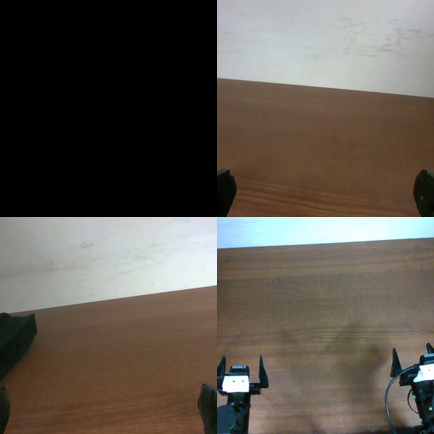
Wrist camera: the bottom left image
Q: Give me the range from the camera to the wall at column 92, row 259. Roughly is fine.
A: 22 in
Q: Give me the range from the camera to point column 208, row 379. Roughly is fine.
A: 12 in
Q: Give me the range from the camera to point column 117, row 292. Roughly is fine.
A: 24 in
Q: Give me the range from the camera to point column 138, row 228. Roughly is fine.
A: 21 in
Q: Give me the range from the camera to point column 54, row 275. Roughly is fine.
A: 23 in
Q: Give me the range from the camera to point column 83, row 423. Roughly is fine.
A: 11 in
